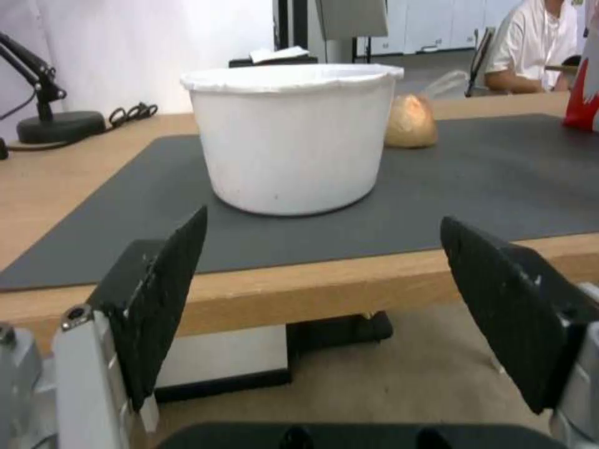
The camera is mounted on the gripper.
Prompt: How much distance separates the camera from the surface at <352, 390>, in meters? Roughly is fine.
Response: 1.10

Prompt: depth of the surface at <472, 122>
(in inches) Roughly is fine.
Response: 24

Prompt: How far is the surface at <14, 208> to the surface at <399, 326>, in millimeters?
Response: 1305

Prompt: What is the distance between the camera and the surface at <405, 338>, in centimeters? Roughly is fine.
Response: 128

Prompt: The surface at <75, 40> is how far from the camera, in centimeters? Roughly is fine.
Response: 73

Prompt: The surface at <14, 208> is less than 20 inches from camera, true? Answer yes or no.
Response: Yes

